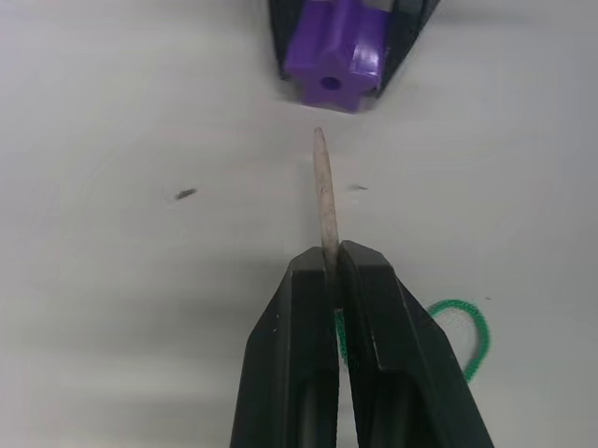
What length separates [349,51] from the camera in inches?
4.70

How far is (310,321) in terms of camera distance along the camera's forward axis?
2.58 inches

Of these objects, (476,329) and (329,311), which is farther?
(476,329)

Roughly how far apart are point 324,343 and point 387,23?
109 mm

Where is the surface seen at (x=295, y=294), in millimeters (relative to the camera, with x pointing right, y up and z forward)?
(-1, -14, 71)

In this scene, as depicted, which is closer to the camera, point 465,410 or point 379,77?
point 465,410

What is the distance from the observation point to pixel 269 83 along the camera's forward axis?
0.481 ft

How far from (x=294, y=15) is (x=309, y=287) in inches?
3.95

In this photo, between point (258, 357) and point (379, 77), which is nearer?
point (258, 357)

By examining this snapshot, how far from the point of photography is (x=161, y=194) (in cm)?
13.1

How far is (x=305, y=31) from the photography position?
12.7 cm

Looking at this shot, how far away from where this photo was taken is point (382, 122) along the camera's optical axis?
0.14m

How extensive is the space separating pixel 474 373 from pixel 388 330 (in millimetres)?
73

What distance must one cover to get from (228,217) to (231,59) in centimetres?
7.0

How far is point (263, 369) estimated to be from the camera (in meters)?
0.06

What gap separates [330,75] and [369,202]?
1.80 inches

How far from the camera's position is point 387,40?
0.401 feet

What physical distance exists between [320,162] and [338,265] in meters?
0.05

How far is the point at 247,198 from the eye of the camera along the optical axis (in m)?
0.13

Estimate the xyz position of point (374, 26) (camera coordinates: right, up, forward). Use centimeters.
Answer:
(2.5, 6.5, 12.1)

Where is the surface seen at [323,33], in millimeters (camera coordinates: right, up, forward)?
(8, 65, 125)
